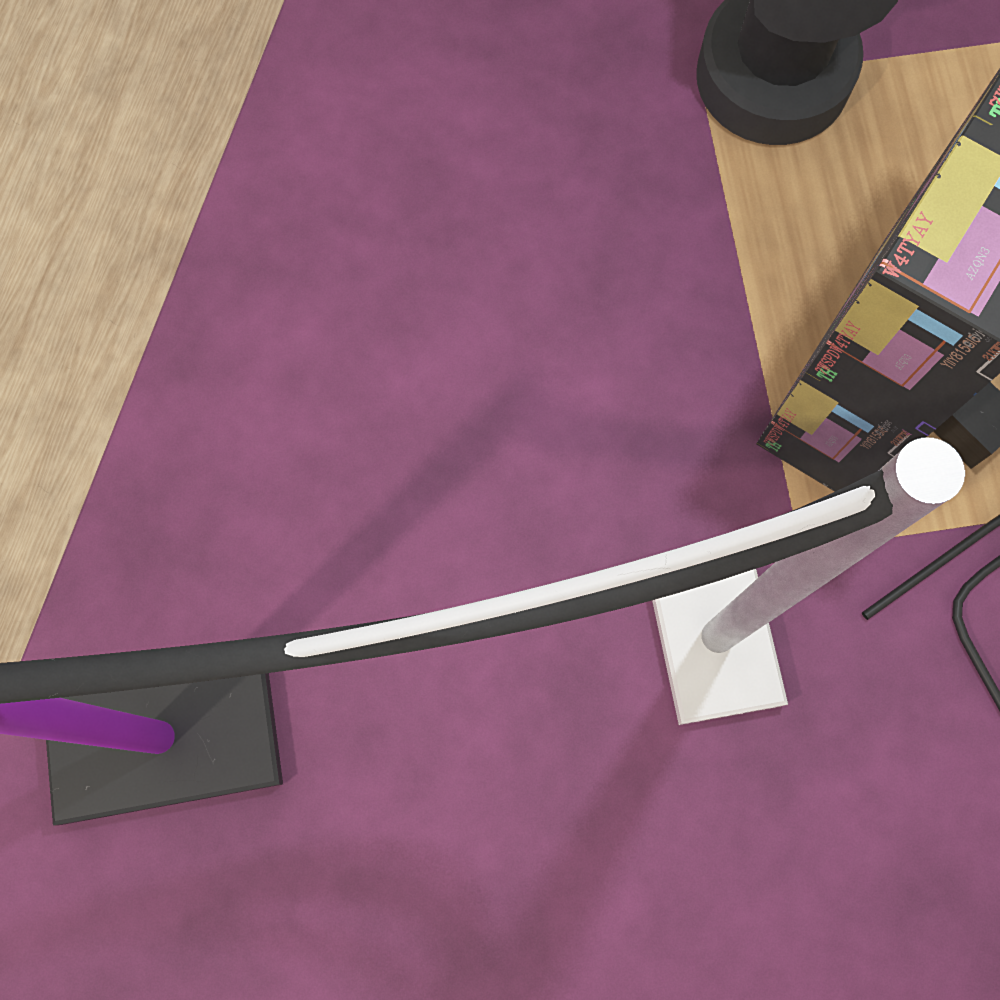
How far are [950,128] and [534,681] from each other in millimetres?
419

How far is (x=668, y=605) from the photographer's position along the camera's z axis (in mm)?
631

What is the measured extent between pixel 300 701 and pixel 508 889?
147 millimetres

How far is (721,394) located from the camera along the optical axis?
675 millimetres

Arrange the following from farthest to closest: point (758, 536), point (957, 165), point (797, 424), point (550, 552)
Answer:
point (550, 552), point (797, 424), point (957, 165), point (758, 536)

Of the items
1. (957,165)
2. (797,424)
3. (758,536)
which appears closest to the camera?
(758,536)

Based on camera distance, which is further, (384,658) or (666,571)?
(384,658)

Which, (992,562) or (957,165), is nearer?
(957,165)

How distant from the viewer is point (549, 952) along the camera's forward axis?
602 mm

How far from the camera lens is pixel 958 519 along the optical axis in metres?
0.656

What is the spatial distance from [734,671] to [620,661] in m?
0.061

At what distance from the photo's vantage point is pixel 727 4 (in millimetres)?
698

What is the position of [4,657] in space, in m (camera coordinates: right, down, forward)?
(-0.616, 0.196, 1.465)

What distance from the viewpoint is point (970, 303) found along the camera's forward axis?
444mm

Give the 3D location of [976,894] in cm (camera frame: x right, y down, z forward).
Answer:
(24.6, 20.3, 60.8)

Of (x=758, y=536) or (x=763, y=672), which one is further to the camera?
(x=763, y=672)

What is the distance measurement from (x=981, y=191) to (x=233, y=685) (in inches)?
16.77

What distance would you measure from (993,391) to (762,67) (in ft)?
0.739

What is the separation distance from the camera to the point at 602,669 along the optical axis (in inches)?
25.09

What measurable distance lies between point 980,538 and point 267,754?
15.86 inches

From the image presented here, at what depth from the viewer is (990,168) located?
45.8cm

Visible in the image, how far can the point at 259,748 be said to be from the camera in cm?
61.4

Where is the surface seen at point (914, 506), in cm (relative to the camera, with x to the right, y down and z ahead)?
(11.1, 0.2, 31.4)
